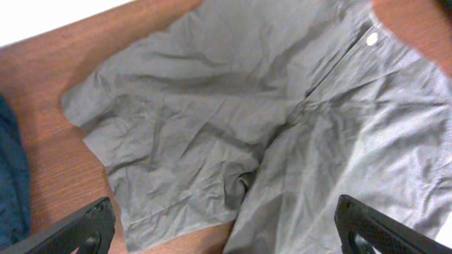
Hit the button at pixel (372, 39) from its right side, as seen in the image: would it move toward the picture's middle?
Yes.
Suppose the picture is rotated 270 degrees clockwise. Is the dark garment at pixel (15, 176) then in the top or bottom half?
Bottom.
